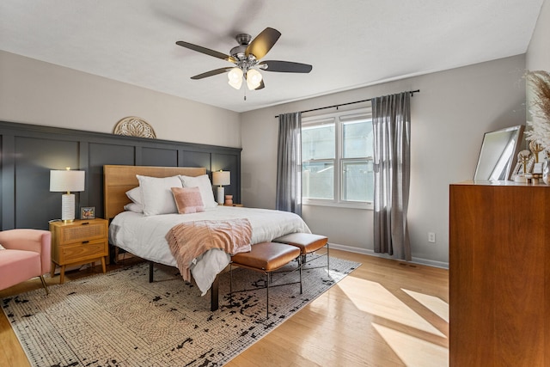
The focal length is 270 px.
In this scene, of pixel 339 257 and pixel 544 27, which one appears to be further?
pixel 339 257

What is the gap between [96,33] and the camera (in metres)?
2.56

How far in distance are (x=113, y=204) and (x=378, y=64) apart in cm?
392

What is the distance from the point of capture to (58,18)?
231cm

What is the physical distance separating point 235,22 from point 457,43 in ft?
7.33

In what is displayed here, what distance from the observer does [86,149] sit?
11.5ft

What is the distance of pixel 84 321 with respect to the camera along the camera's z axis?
7.15 ft

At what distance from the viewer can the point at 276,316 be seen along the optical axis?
2.28 meters

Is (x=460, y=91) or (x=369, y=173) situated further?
(x=369, y=173)

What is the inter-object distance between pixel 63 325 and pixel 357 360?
225 cm

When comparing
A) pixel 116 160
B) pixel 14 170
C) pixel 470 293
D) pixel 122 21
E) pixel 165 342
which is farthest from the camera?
pixel 116 160

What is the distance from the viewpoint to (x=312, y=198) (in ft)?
15.5

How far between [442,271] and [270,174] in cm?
315

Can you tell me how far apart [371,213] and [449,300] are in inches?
119

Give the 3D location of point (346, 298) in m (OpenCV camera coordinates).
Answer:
(0.70, 1.12, 2.61)

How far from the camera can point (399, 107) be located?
3672mm

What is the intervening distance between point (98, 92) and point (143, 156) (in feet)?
3.38

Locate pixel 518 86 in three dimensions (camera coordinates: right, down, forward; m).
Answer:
(2.69, -1.07, 2.96)

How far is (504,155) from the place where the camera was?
2.82m

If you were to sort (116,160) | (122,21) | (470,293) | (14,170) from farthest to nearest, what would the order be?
(116,160) → (14,170) → (122,21) → (470,293)

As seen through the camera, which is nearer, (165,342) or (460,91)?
(165,342)

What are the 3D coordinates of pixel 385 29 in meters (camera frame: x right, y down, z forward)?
(1.02, -1.42, 2.47)

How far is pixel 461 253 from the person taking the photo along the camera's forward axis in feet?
3.59
